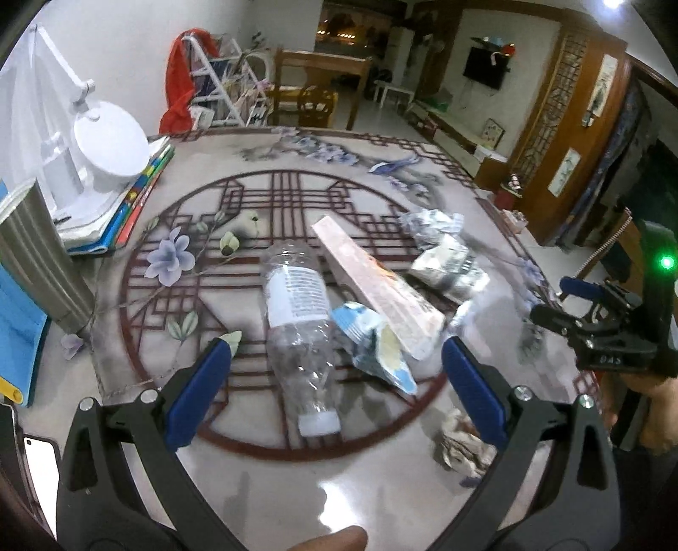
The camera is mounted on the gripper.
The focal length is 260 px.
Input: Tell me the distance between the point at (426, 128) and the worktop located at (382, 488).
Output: about 365.5 cm
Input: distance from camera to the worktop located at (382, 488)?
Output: about 15.6 cm
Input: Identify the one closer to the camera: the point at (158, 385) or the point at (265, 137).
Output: the point at (158, 385)
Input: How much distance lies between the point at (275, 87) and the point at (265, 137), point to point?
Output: about 62.3 cm
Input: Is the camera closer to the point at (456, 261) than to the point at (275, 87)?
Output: yes
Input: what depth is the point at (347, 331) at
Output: about 18.9 cm
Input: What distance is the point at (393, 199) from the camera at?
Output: about 42.7 cm
